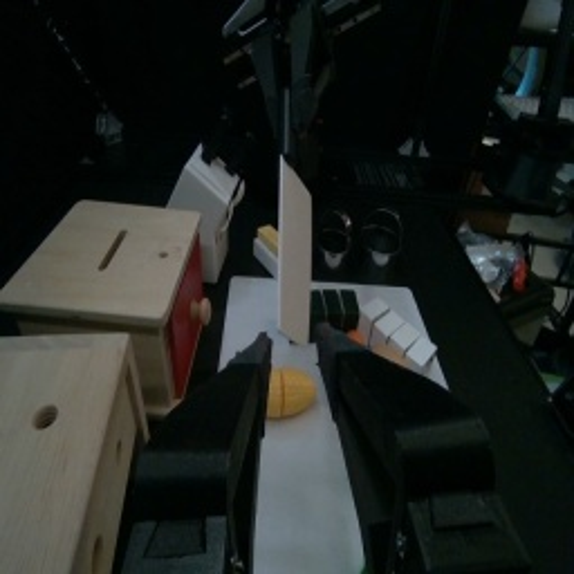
(1) Under 130 millimetres from the camera, pixel <14, 393>? Return a boolean.
Solution: False
(2) Under 1100 millimetres from the camera, pixel <447, 288>? Return a boolean.
Solution: True
(3) Under 600 millimetres from the camera, pixel <180, 267>? Return a boolean.
Solution: True
(4) Under 300 millimetres from the camera, pixel <543, 187>? Return a boolean.
Solution: False
(5) Under 500 millimetres from the camera, pixel <402, 169>? Return a boolean.
Solution: False
(6) Under 700 millimetres from the camera, pixel <151, 357>? Return a boolean.
Solution: True
(7) Tell me the distance from the viewpoint to pixel <142, 149>. A rough figure will do. Spell it out.
Solution: Seven hundred eighty-eight millimetres
(8) Quick check: how far is pixel <151, 357> from pixel <180, 267>? A rough figure will do. Spell it out.
Solution: Seventy-two millimetres
